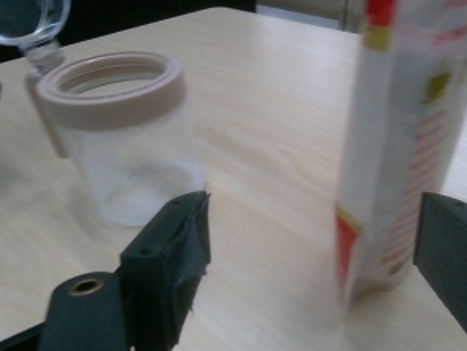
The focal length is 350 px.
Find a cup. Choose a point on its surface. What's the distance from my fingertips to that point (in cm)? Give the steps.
Where the fingertips would meet: pixel (307, 210), depth: about 11.2 cm
Cup: pixel (111, 96), depth: about 17.5 cm
Forward = object depth - fingertip depth = 17.5 - 11.2 = 6.3 cm
Right of the fingertips: about -9.4 cm
Down from the fingertips: about -5.5 cm
Total distance = sqrt(forward^2 + right^2 + down^2) = sqrt(6.3^2 + (-9.4)^2 + (-5.5)^2) = 12.6 cm
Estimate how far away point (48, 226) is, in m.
0.237
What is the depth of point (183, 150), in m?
0.222
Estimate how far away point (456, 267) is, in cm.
8.4
